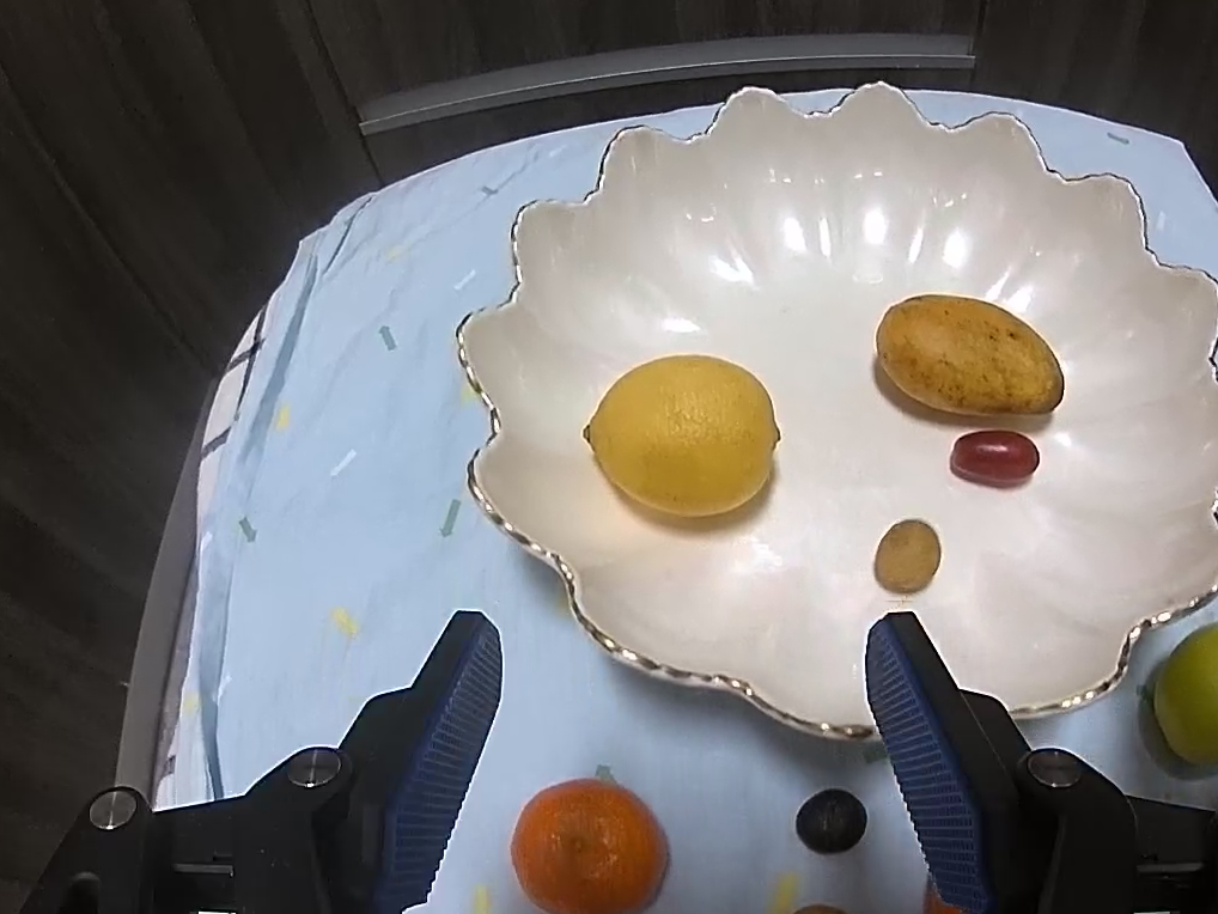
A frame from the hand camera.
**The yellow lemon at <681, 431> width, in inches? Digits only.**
2.3

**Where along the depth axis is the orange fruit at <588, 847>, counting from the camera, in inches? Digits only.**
7.1

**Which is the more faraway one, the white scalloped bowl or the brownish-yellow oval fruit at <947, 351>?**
white scalloped bowl

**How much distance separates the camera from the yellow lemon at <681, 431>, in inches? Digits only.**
9.0

